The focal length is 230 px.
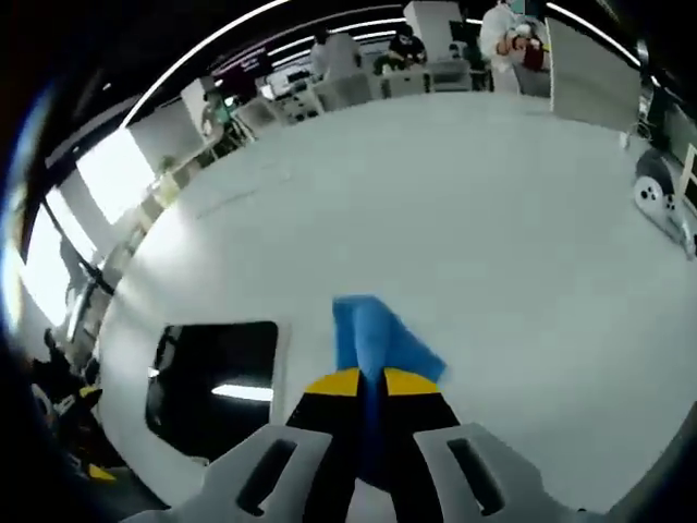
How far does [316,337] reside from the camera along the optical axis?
0.19 m

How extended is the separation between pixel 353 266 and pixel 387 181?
0.15 metres

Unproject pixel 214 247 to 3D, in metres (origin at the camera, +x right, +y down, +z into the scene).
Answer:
(-0.248, -0.032, 0.329)

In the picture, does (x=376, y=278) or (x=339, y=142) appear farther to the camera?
(x=339, y=142)

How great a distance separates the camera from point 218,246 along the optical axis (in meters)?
0.33

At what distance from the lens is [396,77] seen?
6.215ft

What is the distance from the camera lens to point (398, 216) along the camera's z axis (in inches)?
10.04

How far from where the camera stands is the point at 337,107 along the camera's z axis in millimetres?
1359

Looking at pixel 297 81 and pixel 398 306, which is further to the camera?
pixel 297 81

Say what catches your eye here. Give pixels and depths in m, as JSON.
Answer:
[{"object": "white table", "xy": [468, 218], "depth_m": 0.227}, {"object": "blue cleaning cloth", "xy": [376, 340], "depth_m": 0.118}]

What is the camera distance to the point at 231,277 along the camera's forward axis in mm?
265

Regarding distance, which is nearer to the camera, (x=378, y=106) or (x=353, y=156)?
(x=353, y=156)

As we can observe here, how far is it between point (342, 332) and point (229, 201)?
458mm

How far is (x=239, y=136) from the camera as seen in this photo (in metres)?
3.06

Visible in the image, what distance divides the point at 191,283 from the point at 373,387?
0.33 m

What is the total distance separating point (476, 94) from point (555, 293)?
0.93m

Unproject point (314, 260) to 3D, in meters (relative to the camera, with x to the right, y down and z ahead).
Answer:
(-0.051, -0.006, 0.244)

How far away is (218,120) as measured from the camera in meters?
2.74
